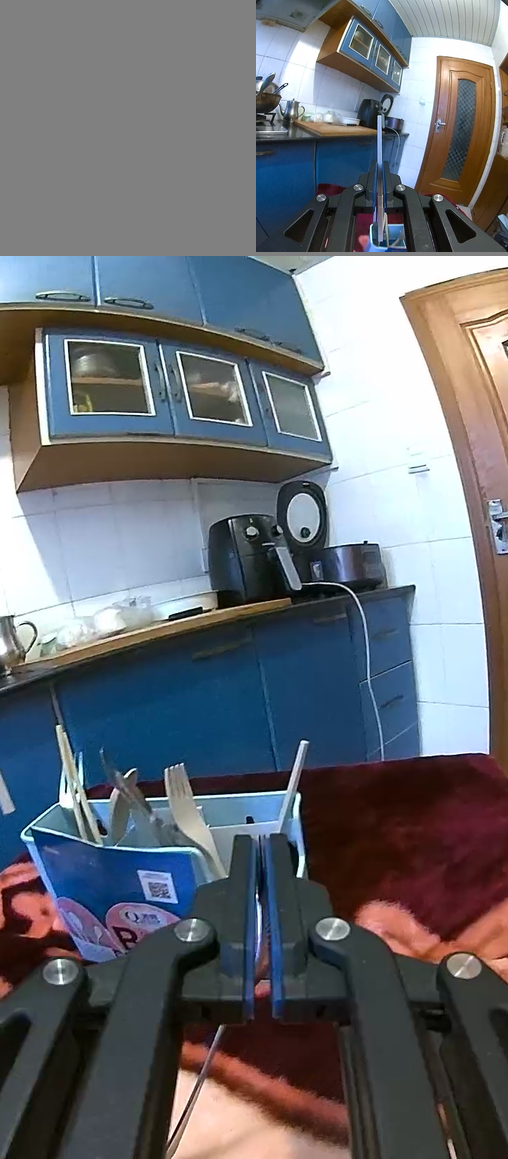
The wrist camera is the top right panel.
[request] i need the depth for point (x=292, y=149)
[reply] around 36.5 cm
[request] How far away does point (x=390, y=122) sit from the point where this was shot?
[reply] around 139.6 cm
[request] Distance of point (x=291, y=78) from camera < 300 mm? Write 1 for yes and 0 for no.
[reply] 0
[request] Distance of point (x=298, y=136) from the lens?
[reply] around 38.2 cm
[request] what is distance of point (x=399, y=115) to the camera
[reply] around 161.9 cm
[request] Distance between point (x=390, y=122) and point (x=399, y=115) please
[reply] around 28.0 cm
